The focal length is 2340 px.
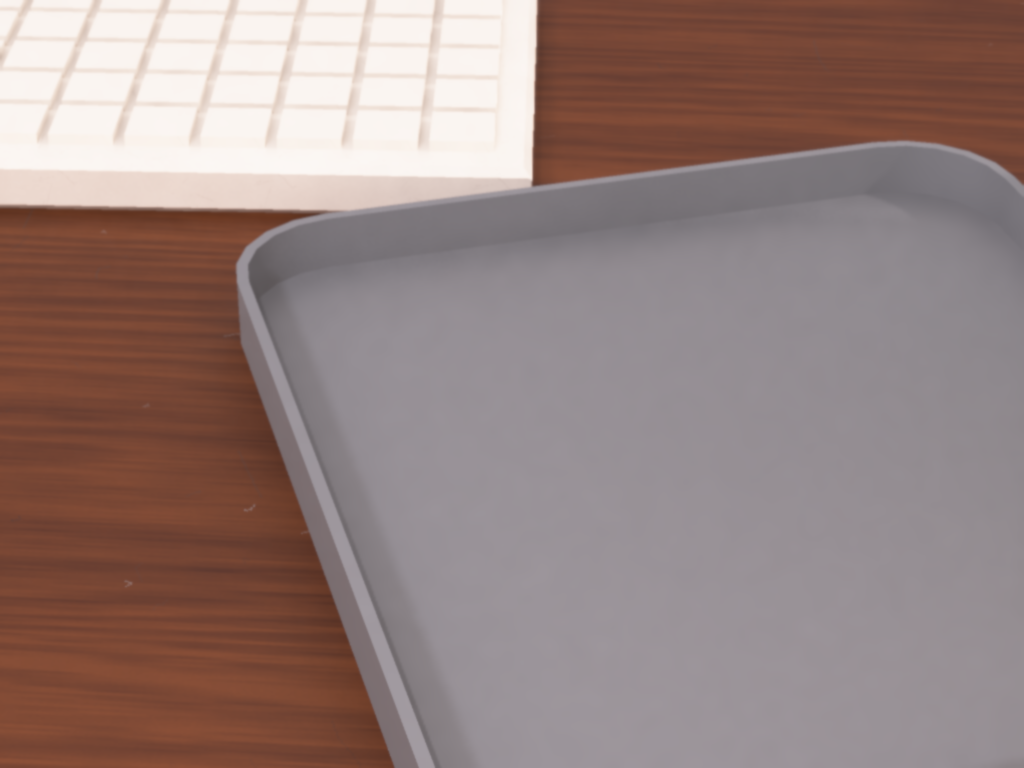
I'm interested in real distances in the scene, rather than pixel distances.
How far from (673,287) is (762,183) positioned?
0.151 ft

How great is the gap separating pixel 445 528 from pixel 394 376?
0.188ft

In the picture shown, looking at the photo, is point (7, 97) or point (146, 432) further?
point (7, 97)

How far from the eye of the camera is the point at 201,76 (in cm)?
61.1

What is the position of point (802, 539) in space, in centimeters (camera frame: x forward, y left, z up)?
(46.8, -5.8, -3.1)

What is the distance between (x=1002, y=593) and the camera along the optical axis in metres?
0.45

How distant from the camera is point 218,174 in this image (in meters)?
0.58

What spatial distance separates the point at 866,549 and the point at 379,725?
0.11 metres

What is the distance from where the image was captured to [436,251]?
563 millimetres

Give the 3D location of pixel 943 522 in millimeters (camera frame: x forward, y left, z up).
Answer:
(474, -87, -28)

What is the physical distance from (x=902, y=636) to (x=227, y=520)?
13.8cm

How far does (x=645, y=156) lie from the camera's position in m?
0.61

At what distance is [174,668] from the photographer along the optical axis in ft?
1.44

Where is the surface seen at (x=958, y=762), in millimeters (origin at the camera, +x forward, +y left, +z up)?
(414, -79, -67)

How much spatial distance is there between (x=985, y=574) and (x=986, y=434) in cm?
5.0

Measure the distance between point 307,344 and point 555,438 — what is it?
0.07 meters

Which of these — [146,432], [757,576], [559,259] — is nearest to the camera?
[757,576]

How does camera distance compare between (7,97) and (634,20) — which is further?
(634,20)

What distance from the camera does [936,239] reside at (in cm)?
57.1

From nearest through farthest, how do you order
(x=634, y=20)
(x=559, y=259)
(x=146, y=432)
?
(x=146, y=432), (x=559, y=259), (x=634, y=20)

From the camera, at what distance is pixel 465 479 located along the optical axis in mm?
485

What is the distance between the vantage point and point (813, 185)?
23.00 inches
